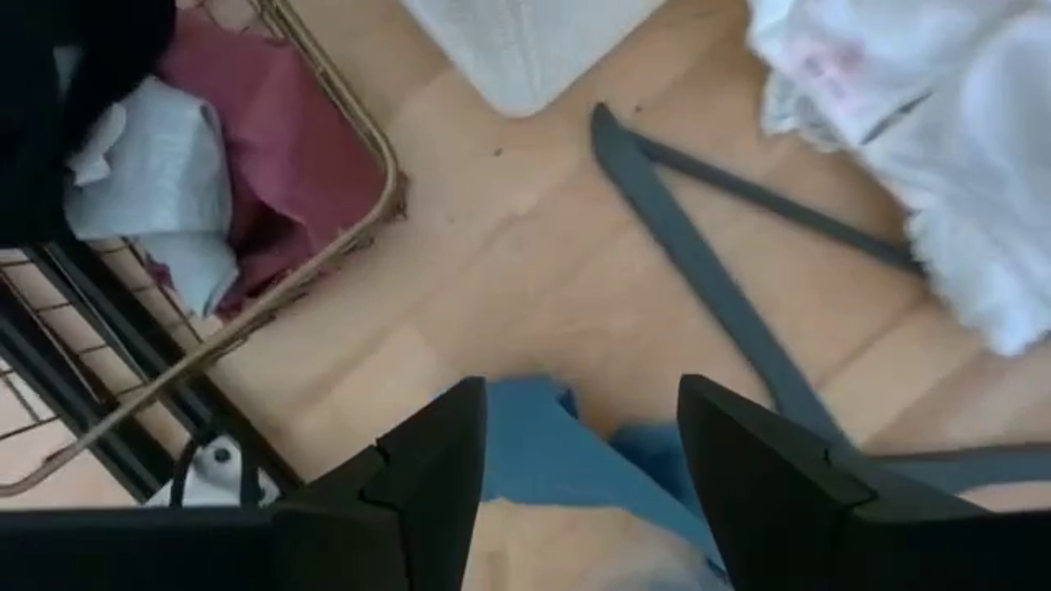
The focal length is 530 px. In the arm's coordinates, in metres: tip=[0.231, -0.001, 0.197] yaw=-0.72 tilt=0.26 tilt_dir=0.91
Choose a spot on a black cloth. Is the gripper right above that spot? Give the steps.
Black cloth: at (119, 30)
Where the gripper would land: (553, 300)
Error right in the picture ≈ -0.198 m
Error up in the picture ≈ 0.131 m
Picture right, in the arm's axes = (cos(yaw), sin(yaw)) = (cos(-0.72), sin(-0.72)) = (0.752, -0.659)
Picture up, in the arm's axes = (-sin(yaw), cos(yaw)) = (0.659, 0.752)
Move = error right × picture right + error up × picture up = -0.198 × (0.752, -0.659) + 0.131 × (0.659, 0.752) = (-0.063, 0.229) m
Goal = tip + move = (0.231, -0.001) + (-0.063, 0.229) = (0.168, 0.228) m
Distance to move = √((-0.063)² + 0.229²) = 0.238 m
Lined up (within 0.02 m)? 0.238 ≥ 0.02, so no
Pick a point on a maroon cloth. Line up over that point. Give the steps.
Maroon cloth: at (301, 161)
Where the gripper would land: (553, 300)
Error right in the picture ≈ -0.119 m
Error up in the picture ≈ 0.072 m
Picture right, in the arm's axes = (cos(yaw), sin(yaw)) = (cos(-0.72), sin(-0.72)) = (0.752, -0.659)
Picture up, in the arm's axes = (-sin(yaw), cos(yaw)) = (0.659, 0.752)
Move = error right × picture right + error up × picture up = -0.119 × (0.752, -0.659) + 0.072 × (0.659, 0.752) = (-0.042, 0.133) m
Goal = tip + move = (0.231, -0.001) + (-0.042, 0.133) = (0.189, 0.132) m
Distance to move = √((-0.042)² + 0.133²) = 0.139 m
Lined up already (within 0.02 m)? 0.139 ≥ 0.02, so no
